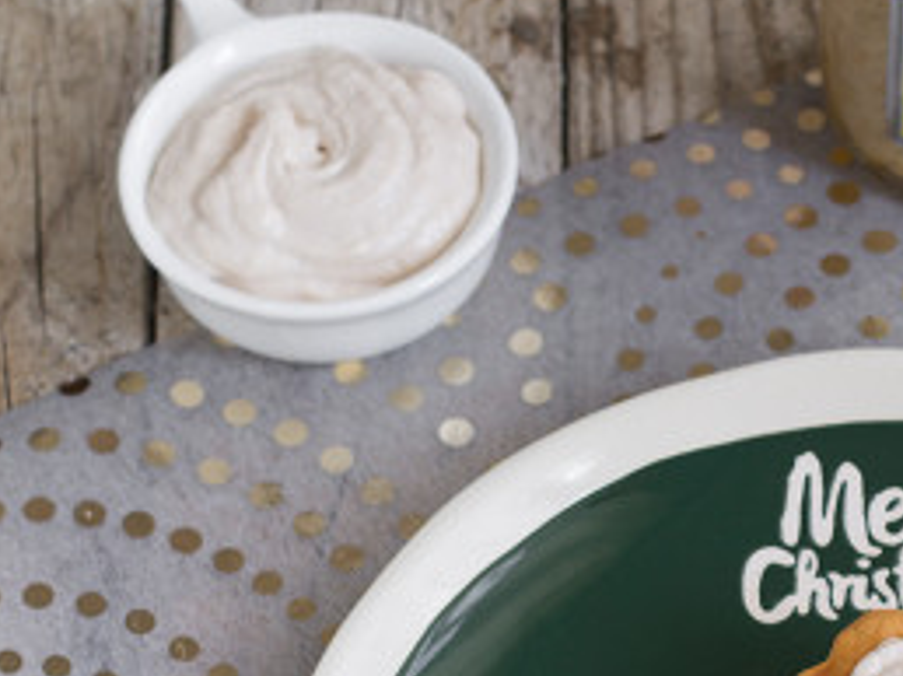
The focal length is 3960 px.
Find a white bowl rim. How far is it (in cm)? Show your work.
Location: (253, 54)
Edges: (120, 155), (516, 152)
Apparent size = √((516 - 120)² + (155 - 152)²) = 396 px
True size ≈ 7.8 cm
Distance = focal length × true size / apparent size = 3960 × 7.8 / 396 = 78.0 cm
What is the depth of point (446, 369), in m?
0.776
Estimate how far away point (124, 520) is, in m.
0.761
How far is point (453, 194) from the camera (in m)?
0.760
